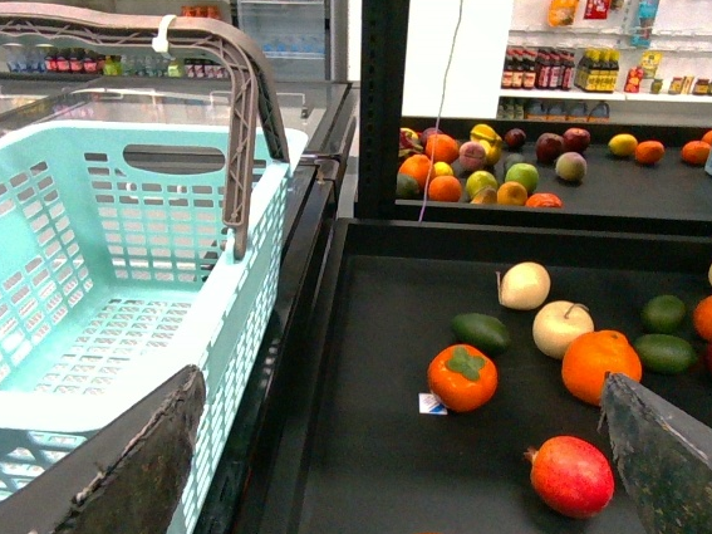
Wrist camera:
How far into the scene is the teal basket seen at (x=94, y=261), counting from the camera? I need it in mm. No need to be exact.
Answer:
It's about 552 millimeters away.
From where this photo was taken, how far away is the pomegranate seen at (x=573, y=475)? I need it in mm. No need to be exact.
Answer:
It's about 492 millimeters away.
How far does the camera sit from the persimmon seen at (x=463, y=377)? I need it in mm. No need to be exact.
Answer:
617 millimeters or so.
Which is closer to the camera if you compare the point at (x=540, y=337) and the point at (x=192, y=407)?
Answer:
the point at (x=192, y=407)
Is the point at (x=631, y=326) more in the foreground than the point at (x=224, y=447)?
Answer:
No
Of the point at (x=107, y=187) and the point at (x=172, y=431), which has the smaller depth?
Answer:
the point at (x=172, y=431)
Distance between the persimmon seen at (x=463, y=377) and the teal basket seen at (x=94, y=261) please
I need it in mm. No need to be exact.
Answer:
That's roughly 450 millimeters.
